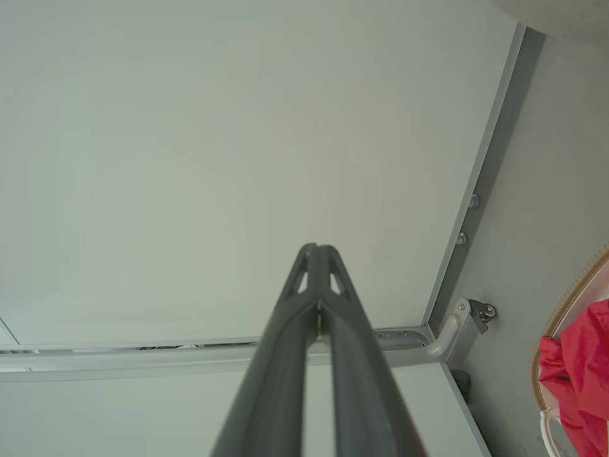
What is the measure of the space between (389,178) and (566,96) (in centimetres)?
33.1

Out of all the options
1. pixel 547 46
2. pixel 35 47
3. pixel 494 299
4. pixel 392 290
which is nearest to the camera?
pixel 35 47

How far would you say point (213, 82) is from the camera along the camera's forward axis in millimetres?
549

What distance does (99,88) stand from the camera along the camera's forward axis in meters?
0.523

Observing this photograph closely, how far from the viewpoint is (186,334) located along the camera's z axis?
0.856 m

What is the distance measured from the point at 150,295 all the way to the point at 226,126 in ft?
1.519

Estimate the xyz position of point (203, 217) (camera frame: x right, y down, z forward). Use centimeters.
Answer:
(-22.0, -2.4, 67.9)

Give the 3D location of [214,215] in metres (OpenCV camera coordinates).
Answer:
(-0.195, -0.028, 0.680)

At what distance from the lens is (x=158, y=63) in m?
0.521

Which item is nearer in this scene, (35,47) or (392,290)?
(35,47)

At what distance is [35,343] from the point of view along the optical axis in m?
0.808

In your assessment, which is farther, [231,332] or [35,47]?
[231,332]

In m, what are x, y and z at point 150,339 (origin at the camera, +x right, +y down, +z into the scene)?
(-0.423, 0.307, 0.855)

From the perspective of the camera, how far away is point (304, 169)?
0.649 m

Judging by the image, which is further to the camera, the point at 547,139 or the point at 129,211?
the point at 129,211

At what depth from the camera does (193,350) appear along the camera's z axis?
81.0cm

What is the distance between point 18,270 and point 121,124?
0.438m

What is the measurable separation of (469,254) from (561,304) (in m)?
0.460

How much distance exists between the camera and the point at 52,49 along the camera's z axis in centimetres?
48.3

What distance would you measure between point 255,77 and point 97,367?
2.502 ft

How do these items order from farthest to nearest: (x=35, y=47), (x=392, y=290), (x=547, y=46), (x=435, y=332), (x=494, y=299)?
(x=435, y=332) > (x=392, y=290) > (x=494, y=299) > (x=547, y=46) > (x=35, y=47)

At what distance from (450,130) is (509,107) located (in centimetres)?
16.1

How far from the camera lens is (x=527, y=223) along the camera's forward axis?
0.613m
